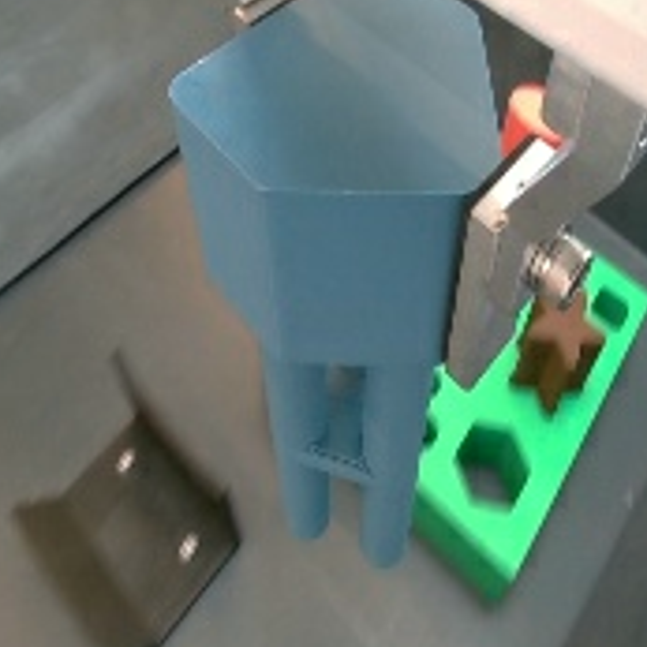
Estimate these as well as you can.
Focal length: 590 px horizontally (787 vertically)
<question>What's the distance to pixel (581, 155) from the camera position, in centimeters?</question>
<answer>9.7</answer>
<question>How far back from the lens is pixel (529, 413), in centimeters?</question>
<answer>42.2</answer>
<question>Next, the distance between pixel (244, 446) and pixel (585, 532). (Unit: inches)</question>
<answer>10.6</answer>
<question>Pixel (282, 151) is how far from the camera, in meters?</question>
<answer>0.118</answer>
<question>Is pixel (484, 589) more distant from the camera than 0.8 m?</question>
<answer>No</answer>
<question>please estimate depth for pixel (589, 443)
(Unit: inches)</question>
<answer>18.3</answer>
